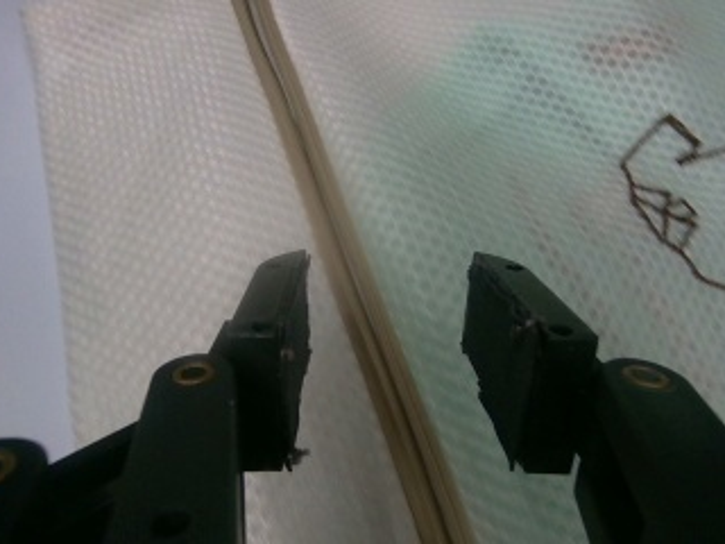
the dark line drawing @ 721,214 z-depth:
15.9cm
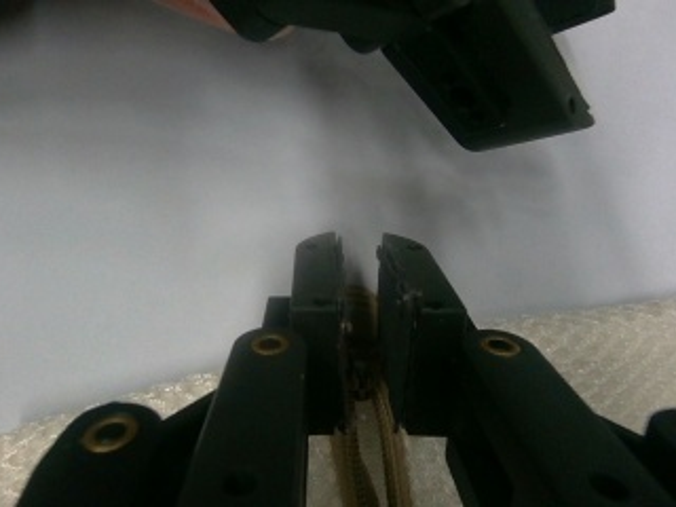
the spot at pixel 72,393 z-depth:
10.5cm
